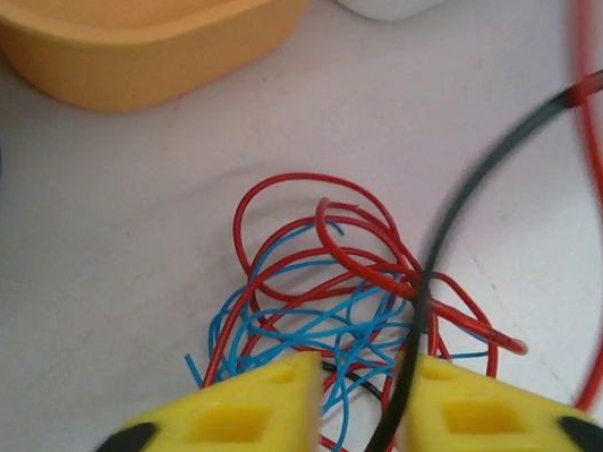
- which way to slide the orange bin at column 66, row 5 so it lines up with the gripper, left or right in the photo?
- Right
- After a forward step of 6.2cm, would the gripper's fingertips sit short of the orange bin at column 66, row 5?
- Yes
